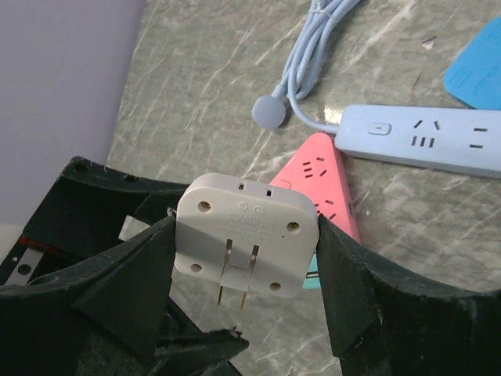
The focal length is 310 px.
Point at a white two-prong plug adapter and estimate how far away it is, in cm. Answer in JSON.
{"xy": [246, 235], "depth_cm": 13.8}
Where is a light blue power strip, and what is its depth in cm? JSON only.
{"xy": [423, 141], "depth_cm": 24.0}
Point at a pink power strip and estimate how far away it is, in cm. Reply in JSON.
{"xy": [325, 184], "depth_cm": 29.0}
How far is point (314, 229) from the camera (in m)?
0.13
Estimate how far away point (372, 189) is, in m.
0.29
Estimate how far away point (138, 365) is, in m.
0.10
